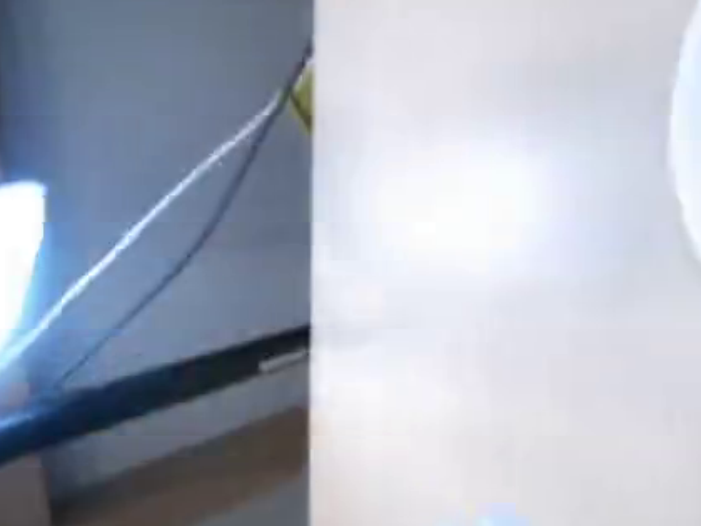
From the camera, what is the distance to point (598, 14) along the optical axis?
9.22 inches

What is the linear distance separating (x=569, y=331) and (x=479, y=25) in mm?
140

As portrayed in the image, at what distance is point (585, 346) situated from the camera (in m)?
0.251

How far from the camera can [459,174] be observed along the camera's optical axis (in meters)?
0.287

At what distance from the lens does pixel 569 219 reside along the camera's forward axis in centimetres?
25.1

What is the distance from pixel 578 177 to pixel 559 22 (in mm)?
61

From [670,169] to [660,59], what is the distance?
0.040 meters

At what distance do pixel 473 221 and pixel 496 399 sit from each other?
89mm

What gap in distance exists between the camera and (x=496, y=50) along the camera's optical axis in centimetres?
26.4

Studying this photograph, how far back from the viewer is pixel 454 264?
29.5 cm

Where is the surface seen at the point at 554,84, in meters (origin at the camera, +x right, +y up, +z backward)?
(0.084, 0.073, -0.248)

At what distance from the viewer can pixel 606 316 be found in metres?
0.243

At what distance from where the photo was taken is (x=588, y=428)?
0.829ft

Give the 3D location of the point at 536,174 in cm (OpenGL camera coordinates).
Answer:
(8.1, 3.8, -25.9)

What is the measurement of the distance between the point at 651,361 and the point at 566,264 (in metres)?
0.052

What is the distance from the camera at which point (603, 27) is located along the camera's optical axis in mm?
233

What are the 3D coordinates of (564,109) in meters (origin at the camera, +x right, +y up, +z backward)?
(0.088, 0.062, -0.247)
